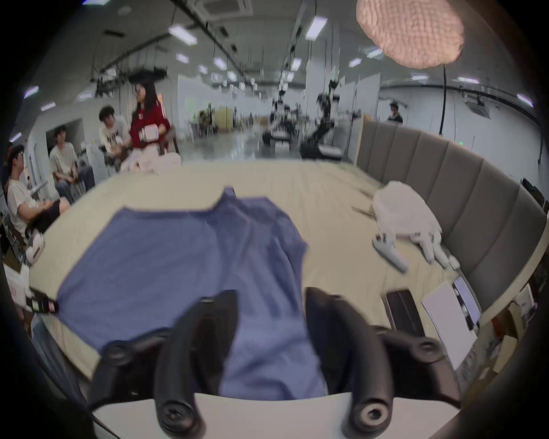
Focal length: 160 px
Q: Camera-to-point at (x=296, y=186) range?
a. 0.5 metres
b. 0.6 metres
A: b
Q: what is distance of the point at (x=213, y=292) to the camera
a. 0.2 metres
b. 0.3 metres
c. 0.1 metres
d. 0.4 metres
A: b
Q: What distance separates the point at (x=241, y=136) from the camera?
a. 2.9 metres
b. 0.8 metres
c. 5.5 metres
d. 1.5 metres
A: c
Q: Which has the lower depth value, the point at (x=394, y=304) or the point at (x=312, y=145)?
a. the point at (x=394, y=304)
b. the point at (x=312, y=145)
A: a
